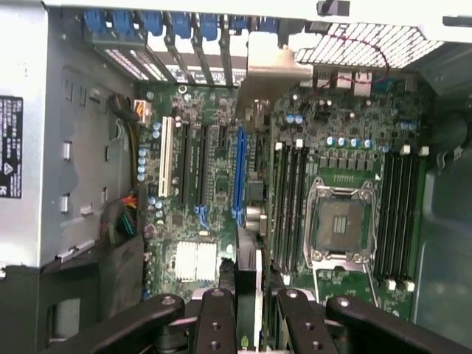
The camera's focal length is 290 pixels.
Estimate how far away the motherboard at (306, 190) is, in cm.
32.2
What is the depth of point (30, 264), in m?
0.186
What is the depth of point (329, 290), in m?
0.329
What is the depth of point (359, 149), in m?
0.321
